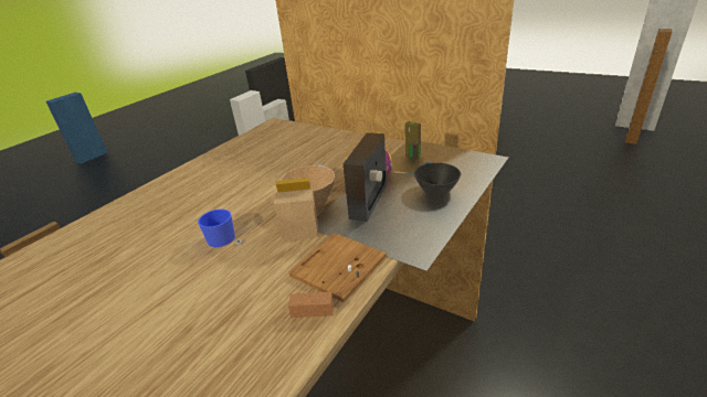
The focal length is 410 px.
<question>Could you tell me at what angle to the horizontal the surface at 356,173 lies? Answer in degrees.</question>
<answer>90</answer>
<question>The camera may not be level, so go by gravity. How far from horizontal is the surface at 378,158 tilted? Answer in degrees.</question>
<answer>90</answer>
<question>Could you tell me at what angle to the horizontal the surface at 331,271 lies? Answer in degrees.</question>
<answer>0</answer>
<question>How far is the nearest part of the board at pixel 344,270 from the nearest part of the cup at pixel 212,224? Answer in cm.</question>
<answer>19.7</answer>
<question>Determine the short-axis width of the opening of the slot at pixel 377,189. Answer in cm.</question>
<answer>4.2</answer>
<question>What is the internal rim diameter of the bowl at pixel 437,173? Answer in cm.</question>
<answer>11.2</answer>
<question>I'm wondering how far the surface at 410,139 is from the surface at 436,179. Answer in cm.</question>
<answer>17.9</answer>
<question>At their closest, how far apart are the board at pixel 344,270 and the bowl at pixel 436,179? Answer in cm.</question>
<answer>23.5</answer>
